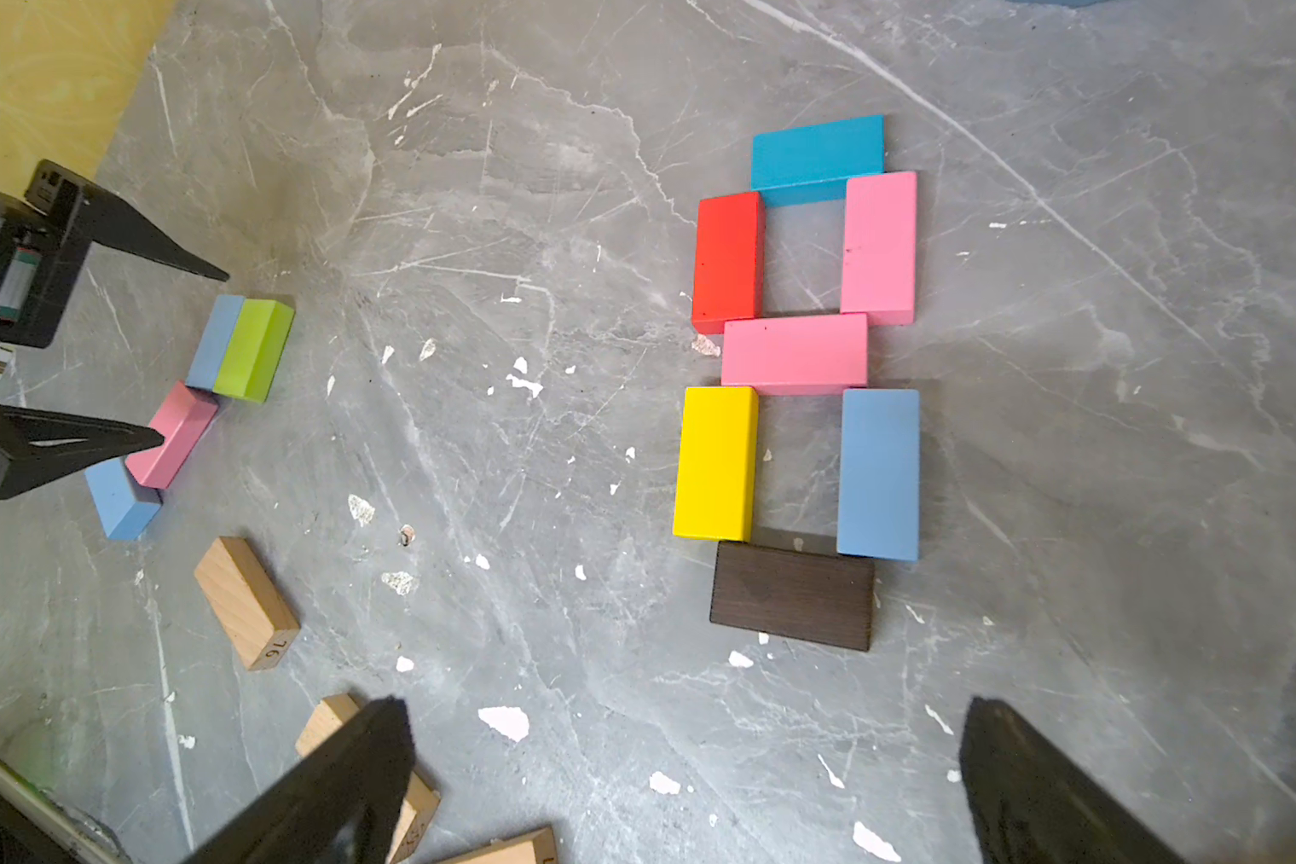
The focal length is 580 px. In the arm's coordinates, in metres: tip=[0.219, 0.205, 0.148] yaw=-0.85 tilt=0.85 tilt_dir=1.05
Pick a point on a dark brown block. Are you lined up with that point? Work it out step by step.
Dark brown block: pixel (783, 594)
Going straight down, the gripper lands at: (802, 666)
Gap right in the image: about -0.003 m
Gap up in the image: about 0.024 m
Image right, in the arm's axes = (cos(yaw), sin(yaw)) = (cos(-0.85), sin(-0.85)) = (0.660, -0.751)
Image up, in the arm's axes = (-sin(yaw), cos(yaw)) = (0.751, 0.660)
Move = gap right * image right + gap up * image up = -0.003 * (0.660, -0.751) + 0.024 * (0.751, 0.660) = (0.016, 0.018) m
Goal = tip + move = (0.219, 0.205) + (0.016, 0.018) = (0.235, 0.223) m
Length of the move = sqrt(0.016^2 + 0.018^2) = 0.024 m
Lined up (within 0.02 m)? 0.024 >= 0.02, so no
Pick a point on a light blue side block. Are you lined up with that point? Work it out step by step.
Light blue side block: pixel (880, 412)
Going straight down, the gripper lands at: (802, 666)
Gap right in the image: about 0.038 m
Gap up in the image: about 0.085 m
Image right, in the arm's axes = (cos(yaw), sin(yaw)) = (cos(-0.85), sin(-0.85)) = (0.660, -0.751)
Image up, in the arm's axes = (-sin(yaw), cos(yaw)) = (0.751, 0.660)
Move = gap right * image right + gap up * image up = 0.038 * (0.660, -0.751) + 0.085 * (0.751, 0.660) = (0.089, 0.028) m
Goal = tip + move = (0.219, 0.205) + (0.089, 0.028) = (0.308, 0.233) m
Length of the move = sqrt(0.089^2 + 0.028^2) = 0.093 m
Lined up (within 0.02 m)? 0.093 >= 0.02, so no
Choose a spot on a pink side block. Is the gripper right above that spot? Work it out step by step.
Pink side block: pixel (880, 202)
Going straight down, the gripper lands at: (802, 666)
Gap right in the image: about 0.046 m
Gap up in the image: about 0.171 m
Image right, in the arm's axes = (cos(yaw), sin(yaw)) = (cos(-0.85), sin(-0.85)) = (0.660, -0.751)
Image up, in the arm's axes = (-sin(yaw), cos(yaw)) = (0.751, 0.660)
Move = gap right * image right + gap up * image up = 0.046 * (0.660, -0.751) + 0.171 * (0.751, 0.660) = (0.159, 0.078) m
Goal = tip + move = (0.219, 0.205) + (0.159, 0.078) = (0.378, 0.283) m
Length of the move = sqrt(0.159^2 + 0.078^2) = 0.177 m
Lined up (within 0.02 m)? 0.177 >= 0.02, so no
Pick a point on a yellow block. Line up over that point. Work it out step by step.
Yellow block: pixel (720, 408)
Going straight down, the gripper lands at: (802, 666)
Gap right in the image: about -0.025 m
Gap up in the image: about 0.093 m
Image right, in the arm's axes = (cos(yaw), sin(yaw)) = (cos(-0.85), sin(-0.85)) = (0.660, -0.751)
Image up, in the arm's axes = (-sin(yaw), cos(yaw)) = (0.751, 0.660)
Move = gap right * image right + gap up * image up = -0.025 * (0.660, -0.751) + 0.093 * (0.751, 0.660) = (0.053, 0.080) m
Goal = tip + move = (0.219, 0.205) + (0.053, 0.080) = (0.272, 0.285) m
Length of the move = sqrt(0.053^2 + 0.080^2) = 0.096 m
Lined up to begin with (within 0.02 m)? 0.096 >= 0.02, so no
